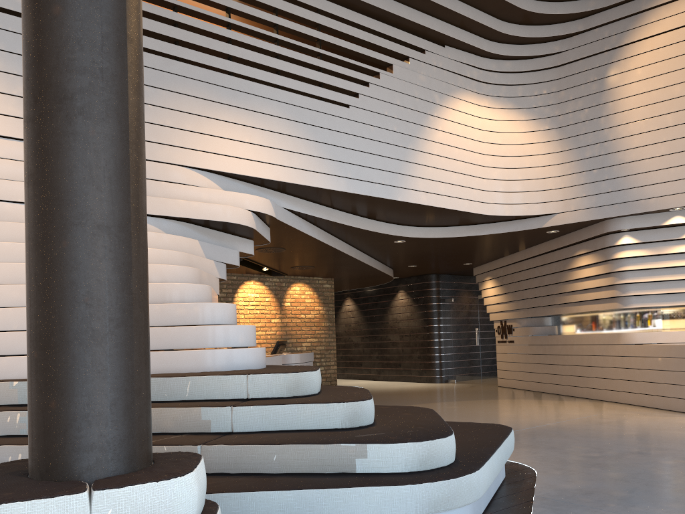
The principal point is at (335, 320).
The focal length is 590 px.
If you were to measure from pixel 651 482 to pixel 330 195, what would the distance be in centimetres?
462

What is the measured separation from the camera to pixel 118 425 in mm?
1823

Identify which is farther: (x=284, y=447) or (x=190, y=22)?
(x=190, y=22)

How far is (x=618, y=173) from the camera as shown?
817 centimetres

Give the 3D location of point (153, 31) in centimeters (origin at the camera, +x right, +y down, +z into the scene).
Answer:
(-175, -279, 568)

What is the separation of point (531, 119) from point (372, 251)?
3.38m

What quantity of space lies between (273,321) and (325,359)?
1.54m

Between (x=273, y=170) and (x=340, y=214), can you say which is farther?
(x=340, y=214)

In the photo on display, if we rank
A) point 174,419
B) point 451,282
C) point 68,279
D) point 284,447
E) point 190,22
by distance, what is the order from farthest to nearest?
point 451,282 → point 190,22 → point 174,419 → point 284,447 → point 68,279

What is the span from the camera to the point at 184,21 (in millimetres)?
5888

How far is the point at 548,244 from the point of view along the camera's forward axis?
1013cm

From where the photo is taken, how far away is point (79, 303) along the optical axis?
178 centimetres

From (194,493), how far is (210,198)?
4580mm

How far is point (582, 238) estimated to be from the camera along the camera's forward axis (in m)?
9.08

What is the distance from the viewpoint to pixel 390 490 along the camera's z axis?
2970 mm

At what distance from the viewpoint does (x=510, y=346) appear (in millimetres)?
12347

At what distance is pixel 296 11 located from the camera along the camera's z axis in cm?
677

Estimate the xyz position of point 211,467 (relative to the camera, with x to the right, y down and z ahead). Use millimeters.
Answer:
(-696, 819, 3296)

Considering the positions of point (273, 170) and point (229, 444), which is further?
point (273, 170)

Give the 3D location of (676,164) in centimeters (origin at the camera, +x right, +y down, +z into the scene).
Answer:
(446, -205, 772)

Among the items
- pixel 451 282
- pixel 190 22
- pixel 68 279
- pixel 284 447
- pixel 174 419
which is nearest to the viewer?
pixel 68 279

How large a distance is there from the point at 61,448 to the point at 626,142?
333 inches

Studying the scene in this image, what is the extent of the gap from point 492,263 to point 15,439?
1059 centimetres
